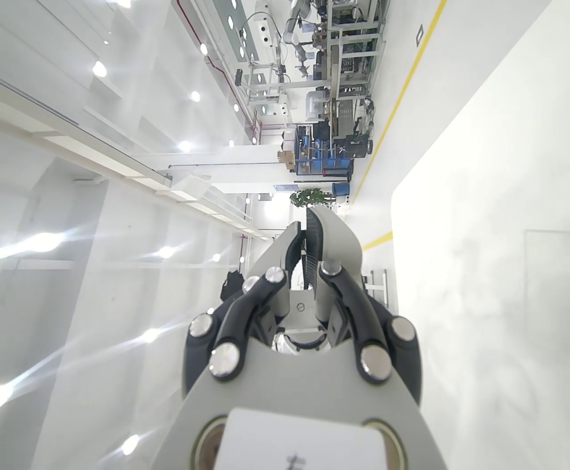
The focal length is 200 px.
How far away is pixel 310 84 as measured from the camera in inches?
149.92

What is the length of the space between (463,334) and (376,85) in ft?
12.844

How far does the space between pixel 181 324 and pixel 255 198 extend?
464.8cm

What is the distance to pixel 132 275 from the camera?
4078mm

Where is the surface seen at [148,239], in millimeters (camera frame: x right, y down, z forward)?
(-3511, 456, 4510)

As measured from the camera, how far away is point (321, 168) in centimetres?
537.2

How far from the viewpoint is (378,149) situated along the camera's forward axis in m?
3.123

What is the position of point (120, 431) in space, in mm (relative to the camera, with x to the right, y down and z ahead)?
(-3299, 3855, 3571)

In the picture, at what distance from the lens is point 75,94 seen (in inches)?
121.09

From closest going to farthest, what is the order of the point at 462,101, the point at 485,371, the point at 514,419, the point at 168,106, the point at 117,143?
1. the point at 514,419
2. the point at 485,371
3. the point at 462,101
4. the point at 117,143
5. the point at 168,106

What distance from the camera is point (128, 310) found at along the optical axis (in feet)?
12.855

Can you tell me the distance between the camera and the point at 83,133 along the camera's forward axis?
318.9 centimetres

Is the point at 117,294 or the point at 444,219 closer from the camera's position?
the point at 444,219

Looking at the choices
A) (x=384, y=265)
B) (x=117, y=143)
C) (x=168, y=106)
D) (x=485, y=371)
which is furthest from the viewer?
(x=168, y=106)

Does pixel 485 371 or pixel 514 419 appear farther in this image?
pixel 485 371

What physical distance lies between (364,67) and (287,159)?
98.26 inches

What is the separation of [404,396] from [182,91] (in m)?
6.421

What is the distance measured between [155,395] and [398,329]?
20.821 feet

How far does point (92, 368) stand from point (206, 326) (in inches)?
211.52

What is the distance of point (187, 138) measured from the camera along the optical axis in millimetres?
5194

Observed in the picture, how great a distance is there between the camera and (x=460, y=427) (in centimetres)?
28.4

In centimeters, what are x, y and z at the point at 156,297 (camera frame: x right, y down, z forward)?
(-328.5, 175.1, 445.5)

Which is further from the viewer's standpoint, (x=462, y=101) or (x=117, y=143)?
(x=117, y=143)
